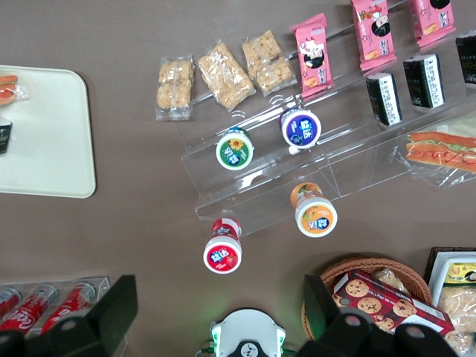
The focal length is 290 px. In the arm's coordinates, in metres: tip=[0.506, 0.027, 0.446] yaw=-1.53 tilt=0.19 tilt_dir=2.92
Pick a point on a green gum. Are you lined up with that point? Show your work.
Green gum: at (234, 151)
Spot straight below the gripper: (244, 155)
Gap right in the picture ≈ -0.015 m
Gap up in the picture ≈ 0.008 m
Picture right, in the arm's axes = (cos(yaw), sin(yaw)) = (cos(-1.53), sin(-1.53)) = (0.041, -0.999)
Picture up, in the arm's axes = (-sin(yaw), cos(yaw)) = (0.999, 0.041)
Move = gap right × picture right + gap up × picture up = -0.015 × (0.041, -0.999) + 0.008 × (0.999, 0.041) = (0.007, 0.015) m
Target = tip + move = (0.506, 0.027) + (0.007, 0.015) = (0.513, 0.042) m
Distance to move = √(0.007² + 0.015²) = 0.017 m
Lined up (within 0.02 m)? 0.017 < 0.02, so yes
